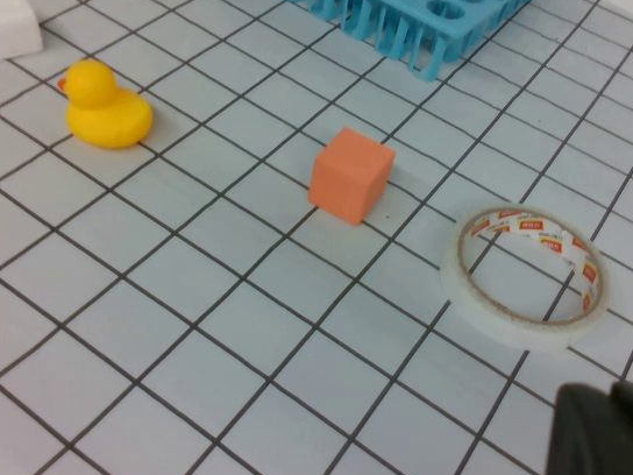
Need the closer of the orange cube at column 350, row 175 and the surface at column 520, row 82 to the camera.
The orange cube at column 350, row 175 is closer to the camera.

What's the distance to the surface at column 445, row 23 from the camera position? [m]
Maybe 0.485 metres.

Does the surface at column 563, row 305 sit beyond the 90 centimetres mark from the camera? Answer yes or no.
No.

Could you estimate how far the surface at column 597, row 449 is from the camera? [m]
I'd estimate 0.090 metres.

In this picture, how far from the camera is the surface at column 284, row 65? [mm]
It's about 511 millimetres away.

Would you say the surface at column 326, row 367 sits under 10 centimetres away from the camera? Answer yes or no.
No.

